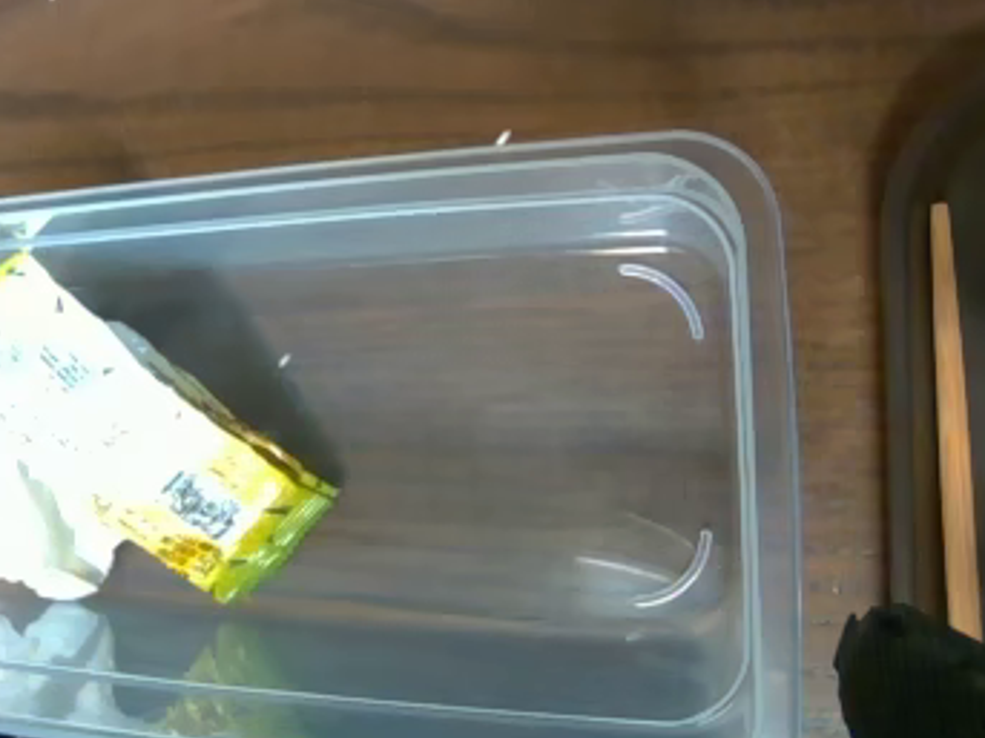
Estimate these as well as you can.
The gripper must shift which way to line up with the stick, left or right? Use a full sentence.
To center on the stick, the arm must translate right.
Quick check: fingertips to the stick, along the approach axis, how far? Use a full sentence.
The axial distance from the jaws to the stick is 15.0 cm.
